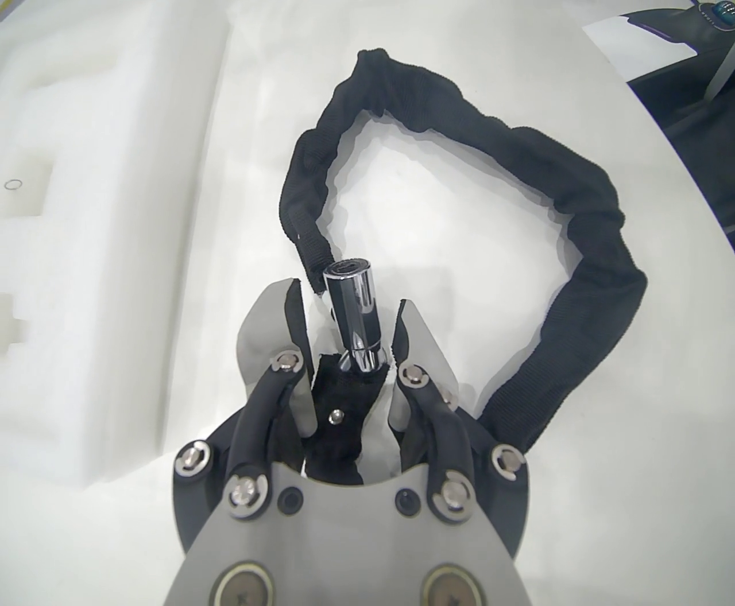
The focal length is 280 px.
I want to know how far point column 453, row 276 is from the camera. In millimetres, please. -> about 139 mm
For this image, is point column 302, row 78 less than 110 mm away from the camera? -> no
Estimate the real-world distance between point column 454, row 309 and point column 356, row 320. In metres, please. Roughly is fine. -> about 0.06 m
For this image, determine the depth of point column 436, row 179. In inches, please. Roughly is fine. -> about 6 in
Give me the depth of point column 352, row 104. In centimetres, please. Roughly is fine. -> about 14 cm
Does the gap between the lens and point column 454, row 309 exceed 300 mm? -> no
